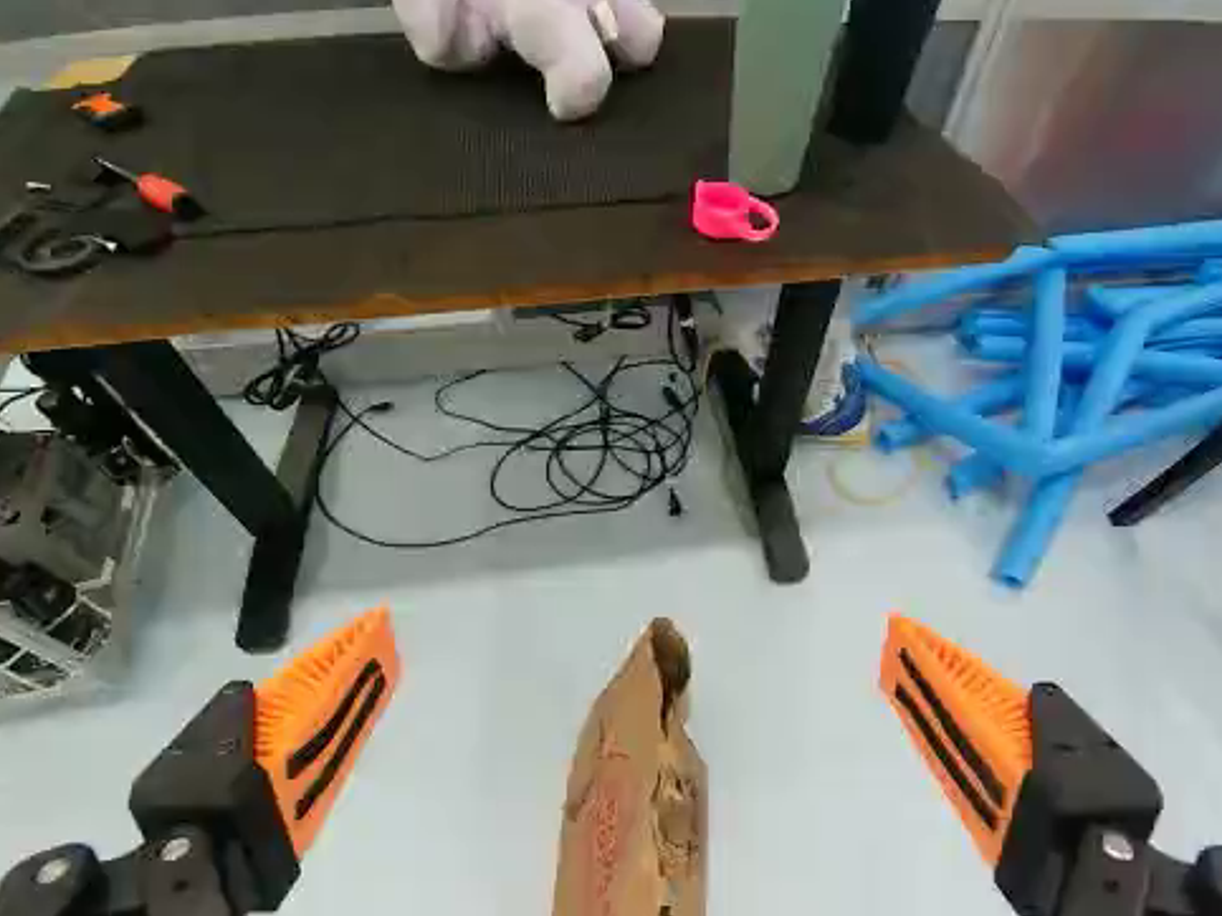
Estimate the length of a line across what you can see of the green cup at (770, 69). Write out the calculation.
Actual span ~ 7.7 cm
Endpoints: (736, 67), (827, 73)
Span in the image = sqrt((827 - 736)**2 + (73 - 67)**2) = 91 px
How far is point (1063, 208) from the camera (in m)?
1.26
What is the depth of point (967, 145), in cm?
112.6
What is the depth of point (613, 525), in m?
1.15
